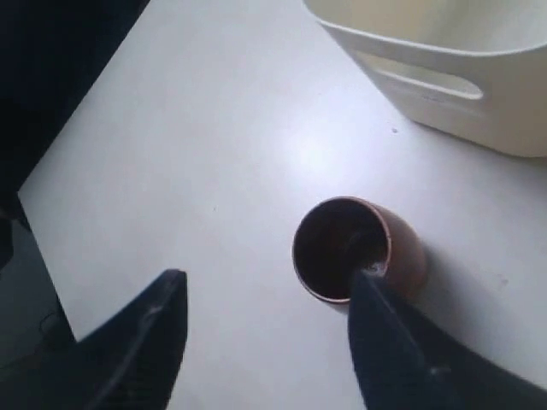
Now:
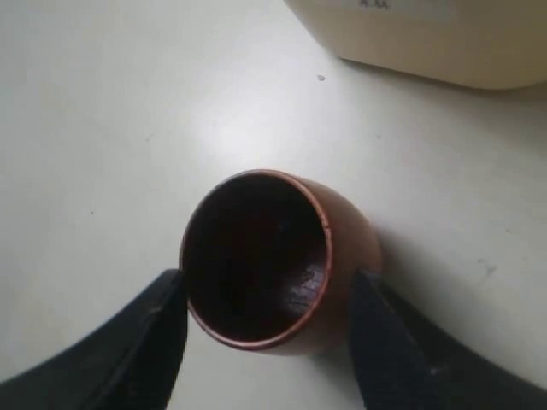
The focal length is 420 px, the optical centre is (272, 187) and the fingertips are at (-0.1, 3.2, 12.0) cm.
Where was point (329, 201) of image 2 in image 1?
[392, 221]
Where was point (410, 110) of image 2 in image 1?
[462, 164]
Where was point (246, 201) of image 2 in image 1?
[335, 215]
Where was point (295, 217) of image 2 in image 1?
[366, 230]
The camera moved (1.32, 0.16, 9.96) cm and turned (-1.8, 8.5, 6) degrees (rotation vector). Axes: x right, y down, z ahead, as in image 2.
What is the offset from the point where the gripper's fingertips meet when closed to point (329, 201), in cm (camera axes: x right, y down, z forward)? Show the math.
Same point in image 1: (392, 221)
Lens distortion: small
Corrected for the turn = (392, 221) rotated by (1.8, -8.5, -6) degrees = (329, 198)
Shift in y = 198 - 201 = -3 px, too small to triangulate
Depth by eye ≈ 16.1 cm
Right of the camera = (x - centre x) × depth / focal length = (329 - 272) × 16.1 / 420 = 2.2 cm
Down from the camera = (y - centre y) × depth / focal length = (201 - 187) × 16.1 / 420 = 0.5 cm
From the fingertips = (right, down, depth) - fingertips = (2.2, 0.5, 16.1) - (-0.1, 3.2, 12.0) = (2.3, -2.7, 4.1) cm
Is that point where the fingertips would close? no
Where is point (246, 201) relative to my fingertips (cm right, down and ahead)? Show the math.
Same point in image 1: (335, 215)
Lens distortion: small
Corrected for the turn = (335, 215) rotated by (1.8, -8.5, -6) degrees = (274, 198)
Shift in x = 274 - 246 = 28 px
Pixels from centre = 274 - 272 = 2 px
Depth = (focal length × move right - pixels from centre × move ahead) / shift = (420 × 1.32 - 2 × 9.96) / 28 = (554.4 - 19.92) / 28 = 534.48 / 28 = 19.1 cm
Right of the camera = (x - centre x) × depth / focal length = (246 - 272) × 19.1 / 420 = -1.2 cm
Down from the camera = (y - centre y) × depth / focal length = (201 - 187) × 19.1 / 420 = 0.6 cm
From the fingertips = (right, down, depth) - fingertips = (-1.2, 0.6, 19.1) - (-0.1, 3.2, 12.0) = (-1.1, -2.6, 7.1) cm
Is that point where the fingertips would close? no
